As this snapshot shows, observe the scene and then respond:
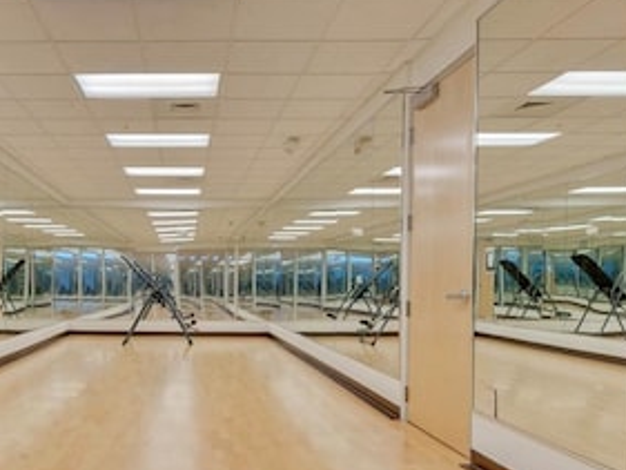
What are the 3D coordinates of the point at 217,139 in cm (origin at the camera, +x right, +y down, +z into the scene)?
(-114, -107, 672)

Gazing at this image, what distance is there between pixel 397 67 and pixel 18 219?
6617 millimetres

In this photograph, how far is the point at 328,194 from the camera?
794 centimetres

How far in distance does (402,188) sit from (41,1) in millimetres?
3151

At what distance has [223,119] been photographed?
5.96m

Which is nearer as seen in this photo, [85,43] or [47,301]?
[85,43]

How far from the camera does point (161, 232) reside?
15.7 m

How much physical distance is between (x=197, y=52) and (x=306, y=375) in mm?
4152

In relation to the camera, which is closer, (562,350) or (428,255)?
(428,255)

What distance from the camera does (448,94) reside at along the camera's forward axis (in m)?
4.53

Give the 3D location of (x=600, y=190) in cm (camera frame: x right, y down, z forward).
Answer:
(224, -31, 558)

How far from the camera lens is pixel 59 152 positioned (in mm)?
6999

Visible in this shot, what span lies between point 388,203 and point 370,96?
0.97m

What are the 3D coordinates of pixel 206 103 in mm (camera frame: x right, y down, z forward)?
(-1029, -1189, 5448)

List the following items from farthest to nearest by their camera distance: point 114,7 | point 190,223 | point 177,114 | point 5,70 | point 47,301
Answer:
point 190,223 > point 47,301 > point 177,114 > point 5,70 > point 114,7

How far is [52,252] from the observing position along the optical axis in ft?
34.6

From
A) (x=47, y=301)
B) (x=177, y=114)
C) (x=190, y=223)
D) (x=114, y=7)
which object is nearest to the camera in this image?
(x=114, y=7)

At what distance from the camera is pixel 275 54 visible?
4.47 meters

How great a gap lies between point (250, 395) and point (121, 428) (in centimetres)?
180

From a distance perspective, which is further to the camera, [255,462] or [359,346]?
[359,346]

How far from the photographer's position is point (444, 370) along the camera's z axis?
429 centimetres

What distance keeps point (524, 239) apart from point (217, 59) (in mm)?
3279

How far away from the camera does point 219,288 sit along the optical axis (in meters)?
17.4
